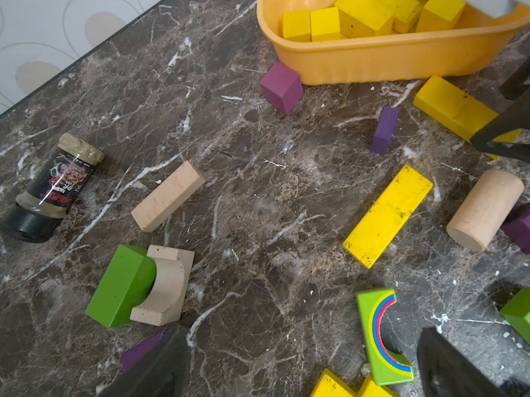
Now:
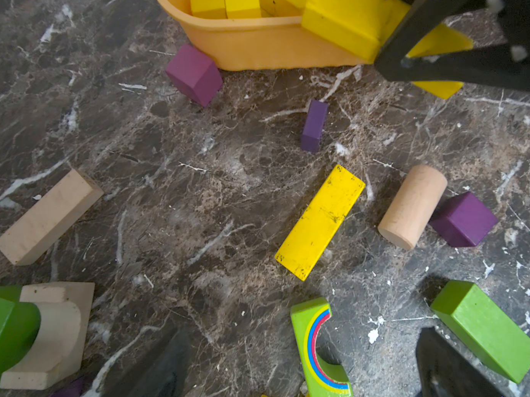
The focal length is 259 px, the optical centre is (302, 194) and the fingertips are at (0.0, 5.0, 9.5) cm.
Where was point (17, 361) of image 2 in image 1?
[139, 303]
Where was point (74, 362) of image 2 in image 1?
[177, 312]
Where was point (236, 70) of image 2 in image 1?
[316, 84]
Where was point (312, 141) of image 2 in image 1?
[384, 142]
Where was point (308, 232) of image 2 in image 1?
[374, 224]
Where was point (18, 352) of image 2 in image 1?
[141, 297]
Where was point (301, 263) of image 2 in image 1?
[367, 252]
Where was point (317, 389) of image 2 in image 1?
[380, 367]
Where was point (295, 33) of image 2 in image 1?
[371, 51]
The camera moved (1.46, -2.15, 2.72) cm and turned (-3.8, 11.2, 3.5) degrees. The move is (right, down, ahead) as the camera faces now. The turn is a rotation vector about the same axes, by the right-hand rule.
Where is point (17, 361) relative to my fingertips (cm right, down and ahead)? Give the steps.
In image 1: (139, 303)
Lens distortion: small
Corrected for the turn = (139, 303) rotated by (3.8, -11.2, -3.5) degrees = (72, 311)
Shift in x = 72 - 17 = 55 px
Pixels from centre = 72 - 302 = -230 px
Depth = (focal length × move right - pixels from centre × move ahead) / shift = (259 × 1.46 - (-230) × 2.72) / 55 = (378.14 - (-625.6)) / 55 = 1003.74 / 55 = 18.2 cm
Right of the camera ≈ -20.2 cm
Down from the camera ≈ 11.1 cm
From the fingertips = (right, down, depth) - fingertips = (-20.2, 11.1, 18.2) - (0.0, 5.0, 9.5) = (-20.2, 6.1, 8.7) cm
Between the fingers? no
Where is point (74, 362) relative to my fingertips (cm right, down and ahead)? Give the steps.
In image 1: (177, 312)
Lens distortion: small
Corrected for the turn = (177, 312) rotated by (3.8, -11.2, -3.5) degrees = (121, 314)
Shift in y = 314 - 362 = -48 px
Pixels from centre = 314 - 194 = 120 px
Depth = (focal length × move down - pixels from centre × move ahead) / shift = (259 × (-2.15) - 120 × 2.72) / (-48) = (-556.85 - 326.4) / (-48) = -883.25 / (-48) = 18.4 cm
Right of the camera ≈ -16.3 cm
Down from the camera ≈ 11.3 cm
From the fingertips = (right, down, depth) - fingertips = (-16.3, 11.3, 18.4) - (0.0, 5.0, 9.5) = (-16.3, 6.3, 8.9) cm
Between the fingers? no
